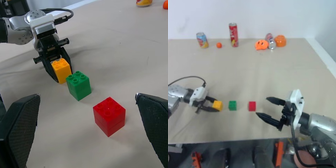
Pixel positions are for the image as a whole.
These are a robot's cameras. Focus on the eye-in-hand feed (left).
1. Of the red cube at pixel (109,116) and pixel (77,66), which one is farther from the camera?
Pixel (77,66).
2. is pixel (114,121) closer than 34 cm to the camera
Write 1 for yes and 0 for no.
1
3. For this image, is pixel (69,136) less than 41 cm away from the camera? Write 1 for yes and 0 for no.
1
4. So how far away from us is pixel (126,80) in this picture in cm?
26.4 cm.
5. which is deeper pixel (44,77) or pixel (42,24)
Pixel (44,77).
